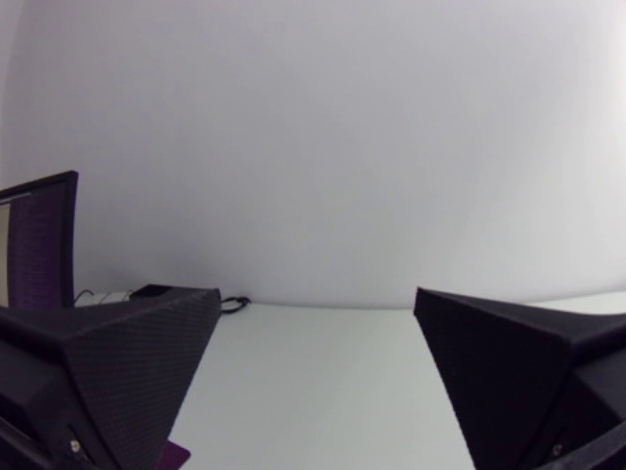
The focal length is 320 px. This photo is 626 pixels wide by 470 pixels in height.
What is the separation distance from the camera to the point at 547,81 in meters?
0.58

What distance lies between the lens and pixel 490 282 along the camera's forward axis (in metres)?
0.74

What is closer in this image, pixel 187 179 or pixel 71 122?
pixel 187 179

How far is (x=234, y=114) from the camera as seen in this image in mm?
807

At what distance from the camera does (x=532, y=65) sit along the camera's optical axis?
585mm

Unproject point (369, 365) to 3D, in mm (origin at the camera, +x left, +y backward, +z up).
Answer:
(-110, -582, -260)

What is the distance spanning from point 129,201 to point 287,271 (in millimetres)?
610

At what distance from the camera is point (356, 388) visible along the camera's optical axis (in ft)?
1.68

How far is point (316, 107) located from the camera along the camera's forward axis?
0.75 metres

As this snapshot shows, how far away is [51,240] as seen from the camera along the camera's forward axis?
44.1 centimetres

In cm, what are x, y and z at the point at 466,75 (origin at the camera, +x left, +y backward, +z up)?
(-38.3, -64.3, 39.0)

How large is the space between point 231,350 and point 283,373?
15.5cm

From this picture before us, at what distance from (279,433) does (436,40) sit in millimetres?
897

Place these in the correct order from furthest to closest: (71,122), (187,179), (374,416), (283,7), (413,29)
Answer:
(71,122) → (187,179) → (283,7) → (413,29) → (374,416)

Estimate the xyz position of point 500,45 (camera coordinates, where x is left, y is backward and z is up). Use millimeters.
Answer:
(-488, -595, 480)

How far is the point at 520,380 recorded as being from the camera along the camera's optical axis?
5.3 cm

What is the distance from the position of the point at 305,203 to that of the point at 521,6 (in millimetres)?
842

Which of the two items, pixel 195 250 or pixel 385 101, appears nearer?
pixel 385 101

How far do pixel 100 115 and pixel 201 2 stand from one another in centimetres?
56.3

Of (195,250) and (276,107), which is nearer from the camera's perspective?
(276,107)

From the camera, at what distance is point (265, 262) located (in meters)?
0.89

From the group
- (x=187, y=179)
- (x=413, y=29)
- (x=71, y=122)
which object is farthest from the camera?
(x=71, y=122)

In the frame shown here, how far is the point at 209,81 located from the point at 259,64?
16.2 centimetres
